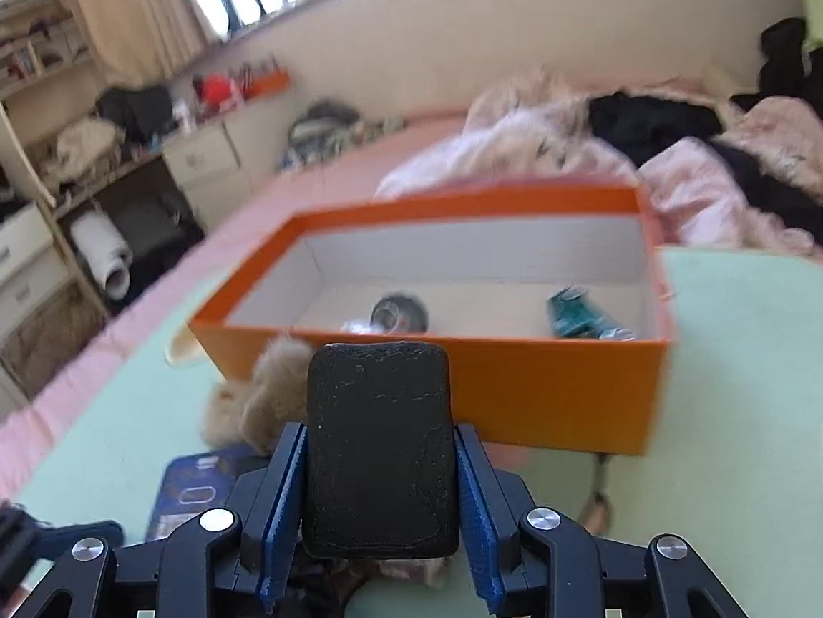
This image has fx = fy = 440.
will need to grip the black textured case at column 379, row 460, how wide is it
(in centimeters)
3.4cm

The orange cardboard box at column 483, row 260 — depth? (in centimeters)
26.9cm

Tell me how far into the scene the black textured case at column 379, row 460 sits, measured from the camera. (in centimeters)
9.7cm

